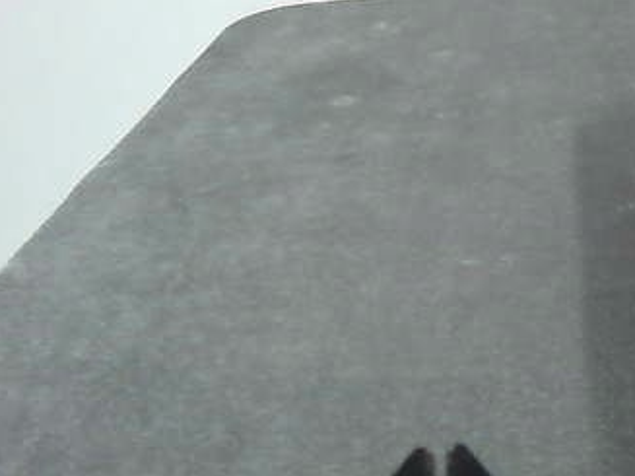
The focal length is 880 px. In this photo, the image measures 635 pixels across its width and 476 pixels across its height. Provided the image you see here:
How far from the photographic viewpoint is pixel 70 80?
825mm

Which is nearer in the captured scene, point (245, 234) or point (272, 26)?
point (245, 234)

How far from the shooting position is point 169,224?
452 mm

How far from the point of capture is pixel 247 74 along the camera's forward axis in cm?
63.1

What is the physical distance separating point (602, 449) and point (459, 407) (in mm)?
52

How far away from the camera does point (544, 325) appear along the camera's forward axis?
32.3 cm

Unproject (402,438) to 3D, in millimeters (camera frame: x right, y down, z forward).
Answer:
(28, 66, 289)

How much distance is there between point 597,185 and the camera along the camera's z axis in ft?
1.315

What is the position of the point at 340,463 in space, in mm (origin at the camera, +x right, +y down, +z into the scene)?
(8, 73, 286)

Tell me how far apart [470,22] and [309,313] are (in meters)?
0.352

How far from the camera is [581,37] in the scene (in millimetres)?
566

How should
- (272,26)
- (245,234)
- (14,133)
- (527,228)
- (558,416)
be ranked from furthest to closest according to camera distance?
(14,133), (272,26), (245,234), (527,228), (558,416)

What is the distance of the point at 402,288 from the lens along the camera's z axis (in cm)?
36.4

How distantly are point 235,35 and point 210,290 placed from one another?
1.227 ft

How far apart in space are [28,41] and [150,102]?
0.112 m

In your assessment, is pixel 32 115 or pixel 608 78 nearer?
pixel 608 78

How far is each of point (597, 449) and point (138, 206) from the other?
288mm

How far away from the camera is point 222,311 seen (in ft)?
1.233

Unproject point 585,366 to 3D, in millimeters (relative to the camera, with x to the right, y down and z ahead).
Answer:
(94, 45, 299)

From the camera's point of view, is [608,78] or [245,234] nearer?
[245,234]

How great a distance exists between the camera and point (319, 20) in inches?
28.00

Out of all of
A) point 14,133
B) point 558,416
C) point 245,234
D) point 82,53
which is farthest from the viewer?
point 14,133

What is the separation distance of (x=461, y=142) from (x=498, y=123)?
0.094 ft
